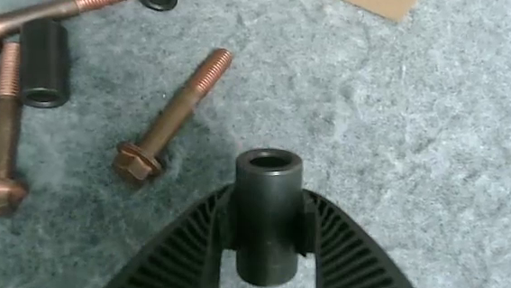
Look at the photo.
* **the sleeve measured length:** 1.6 inches
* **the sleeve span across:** 0.8 inches
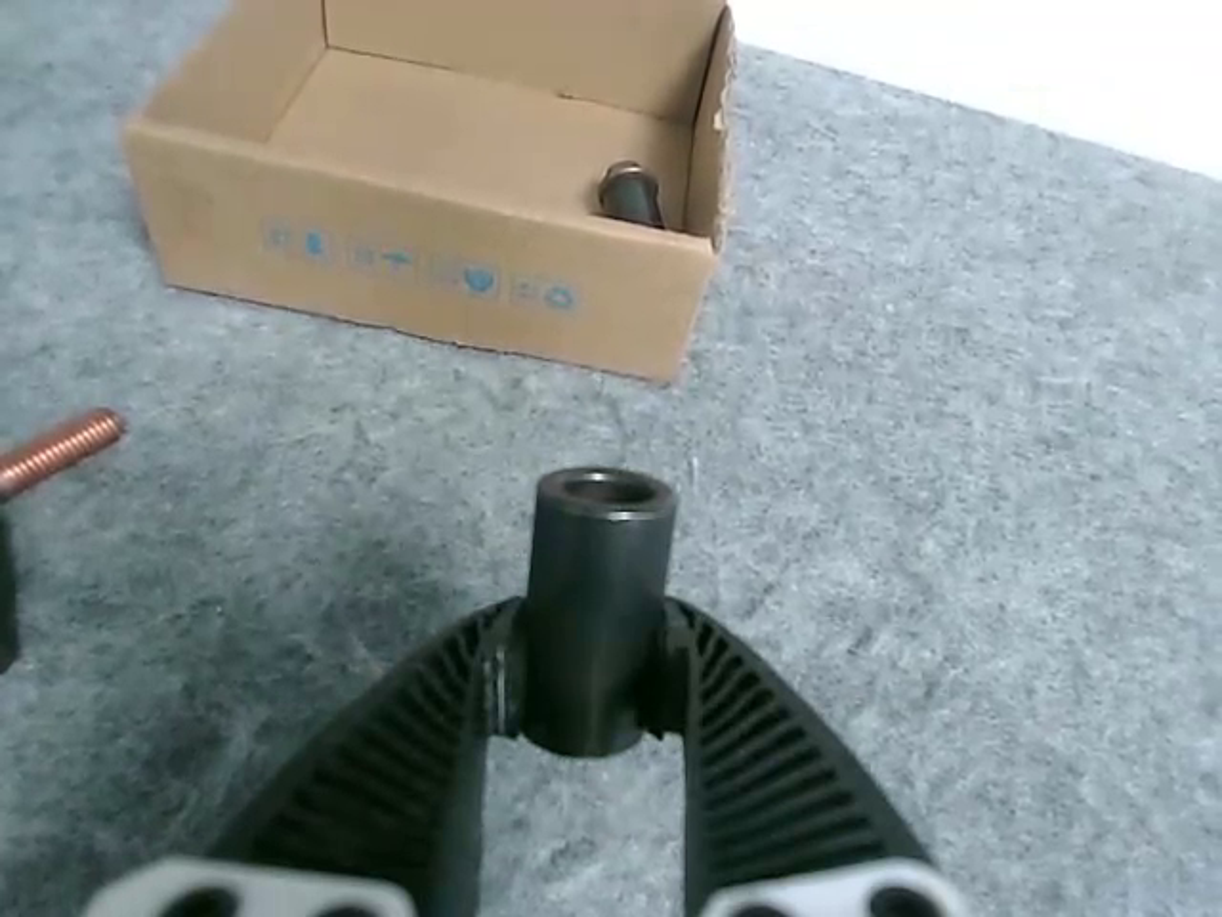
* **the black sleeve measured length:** 1.5 inches
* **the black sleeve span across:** 0.7 inches
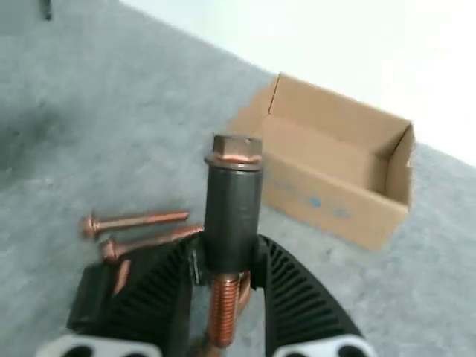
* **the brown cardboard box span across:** 6.0 inches
